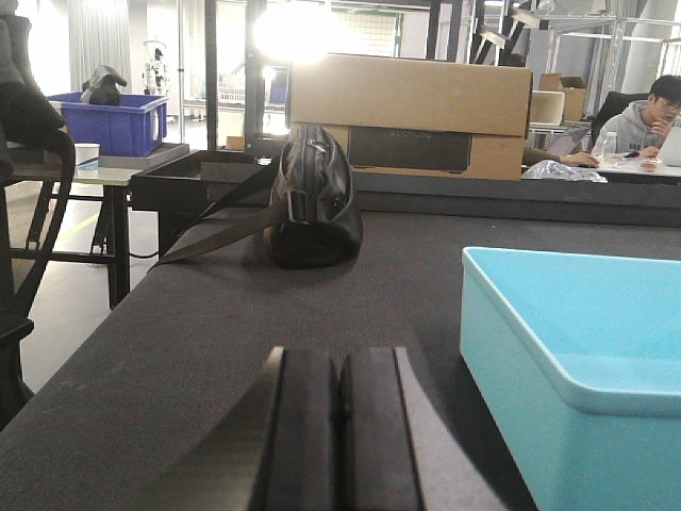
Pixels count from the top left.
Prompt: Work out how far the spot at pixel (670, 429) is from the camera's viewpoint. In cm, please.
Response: 27.0 cm.

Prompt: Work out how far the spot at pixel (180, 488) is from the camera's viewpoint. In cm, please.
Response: 7.4 cm.

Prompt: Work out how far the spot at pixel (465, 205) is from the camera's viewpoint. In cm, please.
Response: 107.3 cm.

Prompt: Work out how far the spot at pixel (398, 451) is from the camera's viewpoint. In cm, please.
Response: 7.9 cm.

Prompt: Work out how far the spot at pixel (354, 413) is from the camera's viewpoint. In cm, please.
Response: 8.8 cm.

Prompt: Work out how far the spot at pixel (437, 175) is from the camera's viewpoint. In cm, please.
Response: 107.0 cm.

